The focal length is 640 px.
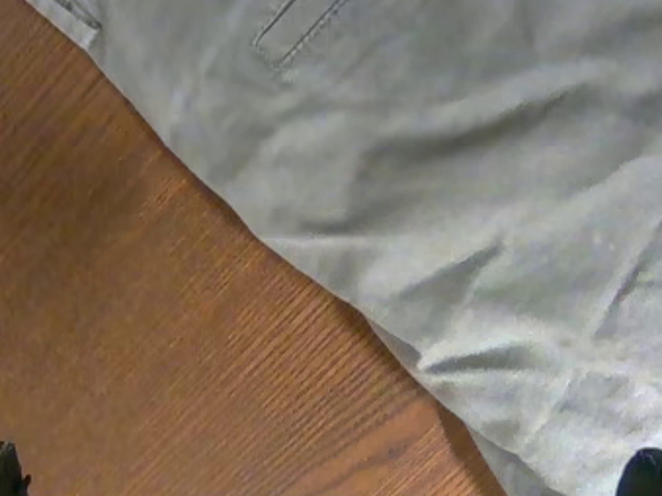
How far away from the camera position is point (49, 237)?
9.85 inches

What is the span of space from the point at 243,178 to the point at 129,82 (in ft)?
0.19

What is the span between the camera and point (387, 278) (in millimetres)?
221

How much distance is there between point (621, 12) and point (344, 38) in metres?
0.09

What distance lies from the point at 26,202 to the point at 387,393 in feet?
0.53

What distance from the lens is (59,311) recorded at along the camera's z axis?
25.2cm

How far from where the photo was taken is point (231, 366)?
251 millimetres

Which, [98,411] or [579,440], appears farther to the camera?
[98,411]

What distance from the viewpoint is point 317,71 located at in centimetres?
22.1

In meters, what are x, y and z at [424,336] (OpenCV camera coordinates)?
(0.033, 0.031, 0.222)

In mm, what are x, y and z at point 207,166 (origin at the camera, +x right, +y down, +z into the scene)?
(-45, -30, 231)

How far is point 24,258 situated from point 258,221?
101mm

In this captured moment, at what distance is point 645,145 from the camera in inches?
8.10

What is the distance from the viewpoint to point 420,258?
0.718ft

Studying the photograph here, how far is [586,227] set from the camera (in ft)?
0.69

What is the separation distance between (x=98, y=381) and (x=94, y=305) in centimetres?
3.1

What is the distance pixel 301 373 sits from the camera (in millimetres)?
250

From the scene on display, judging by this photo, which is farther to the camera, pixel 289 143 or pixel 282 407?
pixel 282 407

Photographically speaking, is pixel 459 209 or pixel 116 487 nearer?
pixel 459 209

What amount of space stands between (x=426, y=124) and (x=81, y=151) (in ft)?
0.44

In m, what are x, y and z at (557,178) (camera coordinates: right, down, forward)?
(0.075, -0.023, 0.211)
